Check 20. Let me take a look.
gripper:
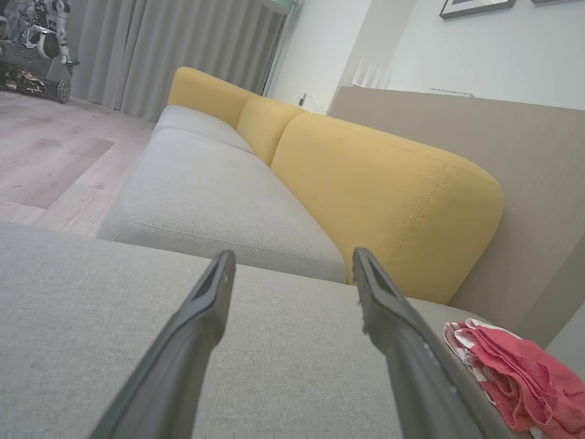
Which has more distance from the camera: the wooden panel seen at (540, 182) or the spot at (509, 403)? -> the wooden panel seen at (540, 182)
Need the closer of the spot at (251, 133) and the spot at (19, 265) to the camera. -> the spot at (19, 265)
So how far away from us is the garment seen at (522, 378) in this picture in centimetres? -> 33.1 cm
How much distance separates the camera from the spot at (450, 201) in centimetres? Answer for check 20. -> 68.6 cm
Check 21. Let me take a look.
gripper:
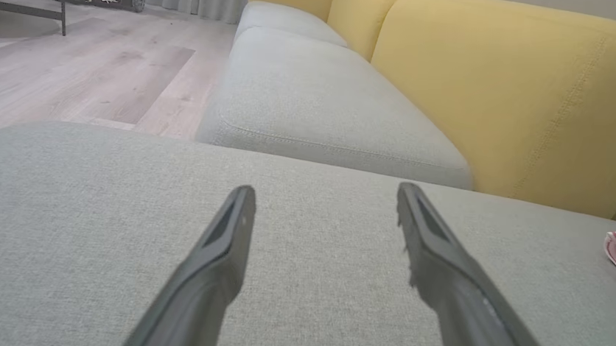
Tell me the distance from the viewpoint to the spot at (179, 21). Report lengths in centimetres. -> 301.9 cm
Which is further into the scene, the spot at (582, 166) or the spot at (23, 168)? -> the spot at (582, 166)
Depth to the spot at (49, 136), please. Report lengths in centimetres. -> 41.0 cm
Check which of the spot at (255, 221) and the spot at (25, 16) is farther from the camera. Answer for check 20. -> the spot at (25, 16)
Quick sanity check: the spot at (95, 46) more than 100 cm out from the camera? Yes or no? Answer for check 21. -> yes
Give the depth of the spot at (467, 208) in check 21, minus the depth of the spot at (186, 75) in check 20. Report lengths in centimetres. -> -215.1 cm
